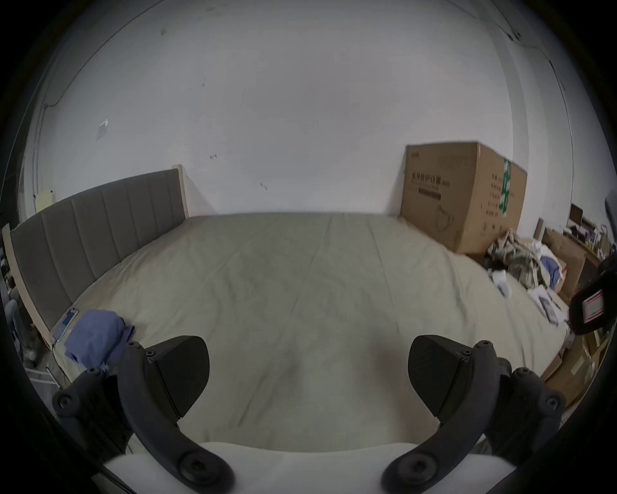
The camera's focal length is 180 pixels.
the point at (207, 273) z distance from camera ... 49 centimeters.
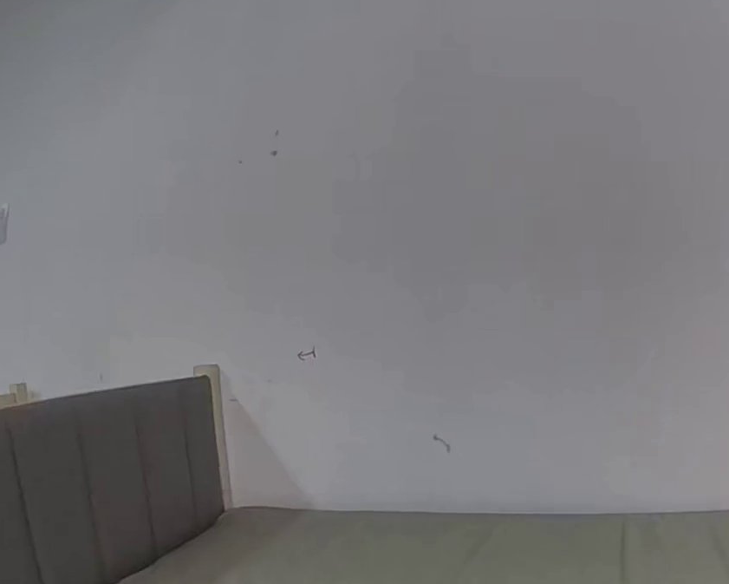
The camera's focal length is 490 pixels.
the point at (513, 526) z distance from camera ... 93 centimeters.
